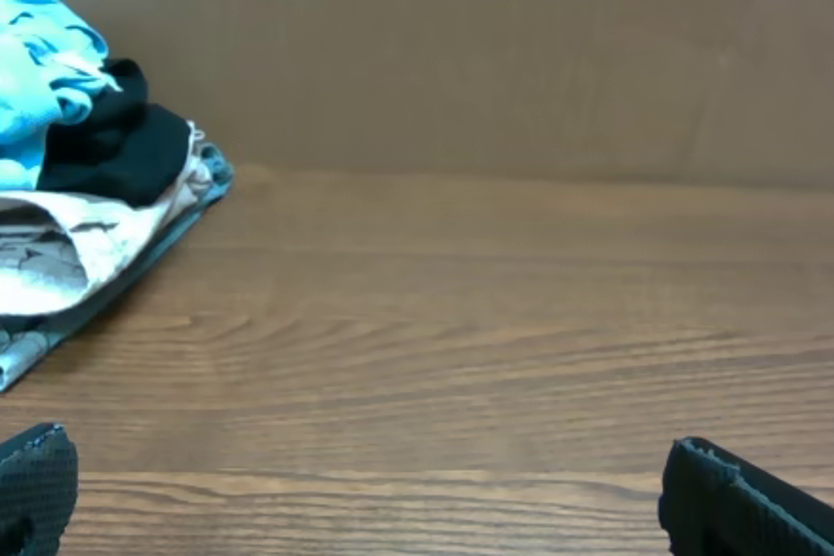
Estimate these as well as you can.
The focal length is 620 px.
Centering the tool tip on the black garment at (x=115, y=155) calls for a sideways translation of 168 millimetres left.
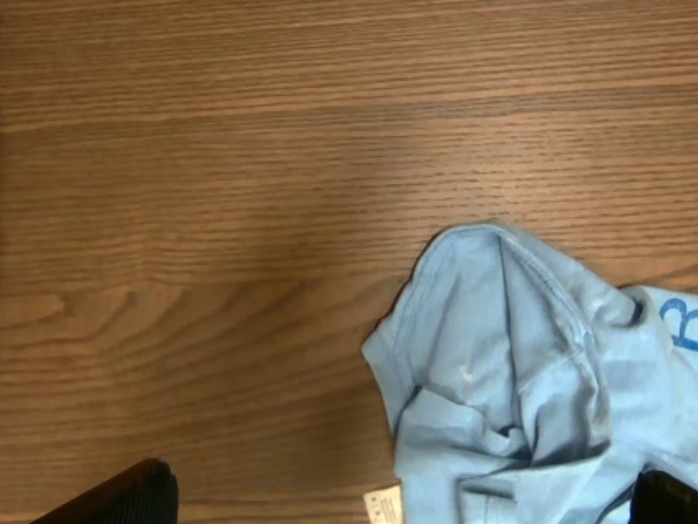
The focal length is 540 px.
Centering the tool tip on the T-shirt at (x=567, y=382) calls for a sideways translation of 84 millimetres right.
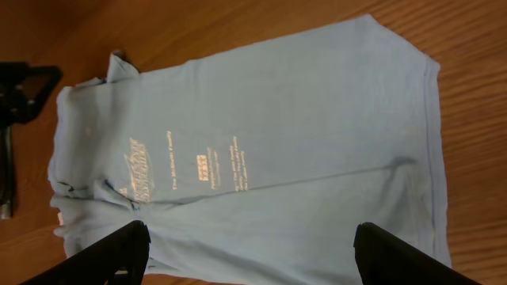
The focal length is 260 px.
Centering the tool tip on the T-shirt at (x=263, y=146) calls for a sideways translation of 16 millimetres right.
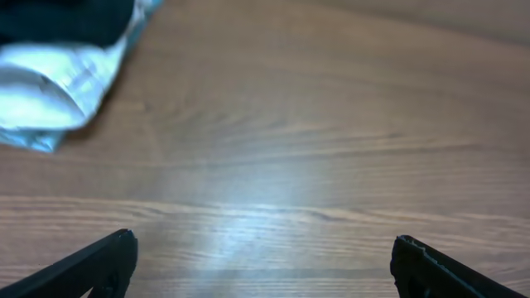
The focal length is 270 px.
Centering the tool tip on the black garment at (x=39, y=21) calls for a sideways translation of 206 millimetres left.
